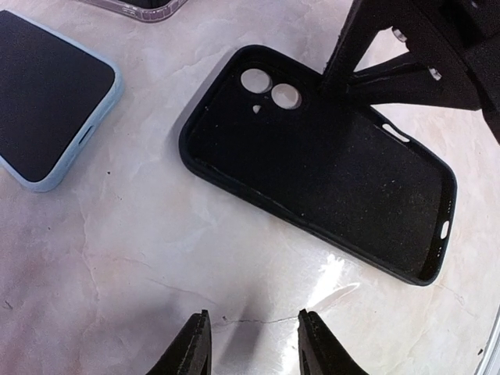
Question: is the phone at pixel (146,11) down or up from the case at pixel (59,89) in the photo? one word answer
Answer: Up

Question: Keeping the phone at pixel (146,11) where it is, which way must the case at pixel (59,89) be moved to reach it, right or left?
Answer: Right

Question: Does a forward move of 110 mm leave the gripper's fingertips short of the case at pixel (59,89)?
Answer: No

